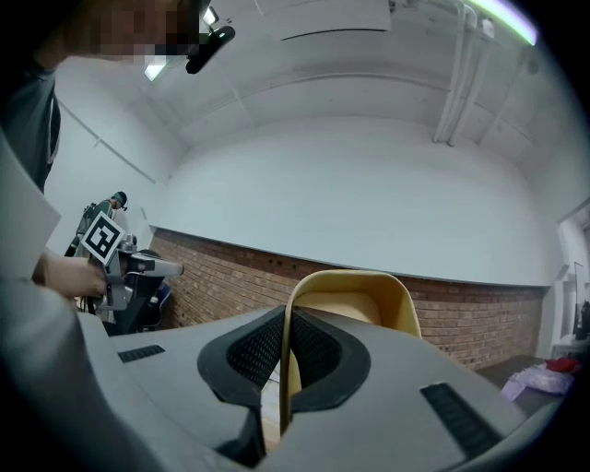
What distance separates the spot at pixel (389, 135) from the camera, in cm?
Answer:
109.3 centimeters
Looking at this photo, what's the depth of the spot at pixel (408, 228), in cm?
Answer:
76.3 centimeters
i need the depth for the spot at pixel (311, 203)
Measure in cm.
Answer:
101.8 centimeters
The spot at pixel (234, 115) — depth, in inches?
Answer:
62.2 inches
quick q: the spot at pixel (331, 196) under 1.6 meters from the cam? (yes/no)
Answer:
yes
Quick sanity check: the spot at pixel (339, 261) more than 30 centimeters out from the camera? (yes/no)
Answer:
yes
